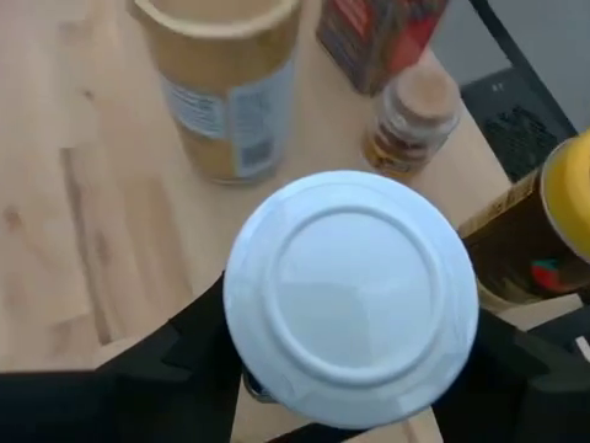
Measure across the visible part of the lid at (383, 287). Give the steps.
Actual size ≈ 4.3 cm
Opposite edges: (232, 338), (469, 259)
Size in pixels = √((469 - 232)² + (338 - 259)²) = 250 px
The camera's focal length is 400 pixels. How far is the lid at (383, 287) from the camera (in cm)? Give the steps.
Depth = focal length × actual size / size in pixels = 400 × 4.3 / 250 = 6.9 cm
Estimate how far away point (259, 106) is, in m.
0.160
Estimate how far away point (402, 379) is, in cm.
6.4
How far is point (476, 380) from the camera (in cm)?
7.2
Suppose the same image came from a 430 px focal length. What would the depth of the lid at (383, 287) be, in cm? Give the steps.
Depth = focal length × actual size / size in pixels = 430 × 4.3 / 250 = 7.4 cm
